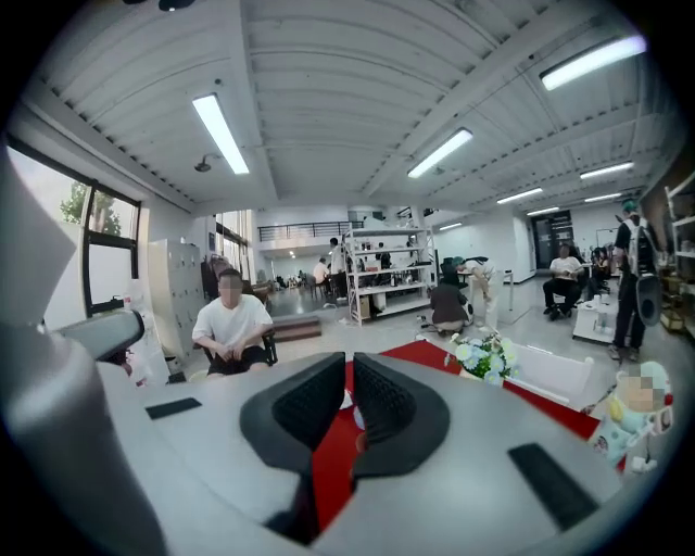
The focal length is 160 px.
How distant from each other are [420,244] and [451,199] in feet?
6.088

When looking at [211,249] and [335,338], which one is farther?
[211,249]

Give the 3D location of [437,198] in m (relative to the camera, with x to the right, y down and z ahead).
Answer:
(2.469, -2.125, 4.033)

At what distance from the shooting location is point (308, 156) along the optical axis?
83.16 inches

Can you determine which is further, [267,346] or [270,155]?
[270,155]

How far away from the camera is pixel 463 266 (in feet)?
7.153

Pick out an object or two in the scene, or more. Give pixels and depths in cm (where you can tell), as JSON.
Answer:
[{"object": "red table", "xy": [331, 463]}, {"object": "flowers", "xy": [482, 357], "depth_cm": 28.4}, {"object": "figurine", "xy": [624, 419]}]

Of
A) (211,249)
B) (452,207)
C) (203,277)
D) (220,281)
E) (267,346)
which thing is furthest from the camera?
(452,207)

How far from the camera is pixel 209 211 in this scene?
2.679 m

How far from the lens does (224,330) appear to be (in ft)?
3.421

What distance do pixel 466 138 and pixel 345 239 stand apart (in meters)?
2.709

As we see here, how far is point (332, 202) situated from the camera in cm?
343.5

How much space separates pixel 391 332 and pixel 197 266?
139.82 inches

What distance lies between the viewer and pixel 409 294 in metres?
4.161

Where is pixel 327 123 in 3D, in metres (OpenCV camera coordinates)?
(-0.254, -1.767, 1.507)

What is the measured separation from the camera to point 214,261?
3090mm

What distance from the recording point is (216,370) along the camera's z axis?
2.900 feet

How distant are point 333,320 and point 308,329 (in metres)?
0.695
